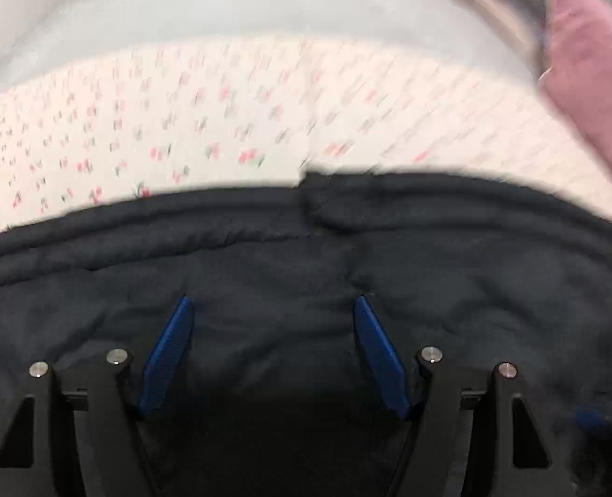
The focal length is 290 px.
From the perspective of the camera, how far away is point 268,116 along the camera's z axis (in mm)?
228

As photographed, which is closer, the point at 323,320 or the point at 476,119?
the point at 323,320

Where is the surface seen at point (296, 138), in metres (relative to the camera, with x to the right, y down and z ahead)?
(-0.007, -0.089, 0.221)

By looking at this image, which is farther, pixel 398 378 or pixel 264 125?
pixel 264 125

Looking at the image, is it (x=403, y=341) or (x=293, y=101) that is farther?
(x=293, y=101)

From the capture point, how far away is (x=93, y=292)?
12.7 centimetres

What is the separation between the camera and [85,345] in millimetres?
116

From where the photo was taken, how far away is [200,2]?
34.6cm

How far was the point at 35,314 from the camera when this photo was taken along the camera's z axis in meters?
0.113

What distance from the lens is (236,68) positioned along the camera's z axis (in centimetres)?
25.4

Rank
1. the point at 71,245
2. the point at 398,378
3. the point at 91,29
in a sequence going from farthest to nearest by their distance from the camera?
1. the point at 91,29
2. the point at 71,245
3. the point at 398,378

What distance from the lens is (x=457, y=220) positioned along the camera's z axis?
0.536 feet

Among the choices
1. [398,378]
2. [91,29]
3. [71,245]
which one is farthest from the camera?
[91,29]

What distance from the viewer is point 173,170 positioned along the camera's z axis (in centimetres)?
19.6

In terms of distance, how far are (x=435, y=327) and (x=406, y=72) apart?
0.304 metres

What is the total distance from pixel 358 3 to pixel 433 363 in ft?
1.927

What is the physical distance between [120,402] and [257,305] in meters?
0.088

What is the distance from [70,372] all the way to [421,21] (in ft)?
2.142

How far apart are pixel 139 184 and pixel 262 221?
113mm

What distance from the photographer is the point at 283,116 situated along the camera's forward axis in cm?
23.0

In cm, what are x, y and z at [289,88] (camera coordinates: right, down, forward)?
(-1.3, -15.5, 24.7)

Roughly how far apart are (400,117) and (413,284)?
0.604ft

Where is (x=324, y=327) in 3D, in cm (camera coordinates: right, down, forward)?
(0.9, 3.9, 14.0)
